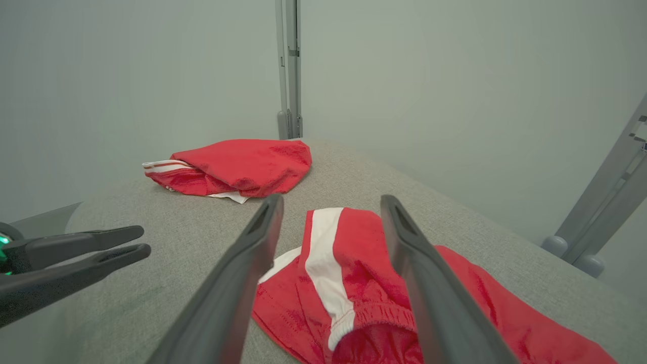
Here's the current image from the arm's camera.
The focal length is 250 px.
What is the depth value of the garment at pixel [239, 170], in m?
0.345 m
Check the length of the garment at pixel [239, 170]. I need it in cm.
23.7 cm
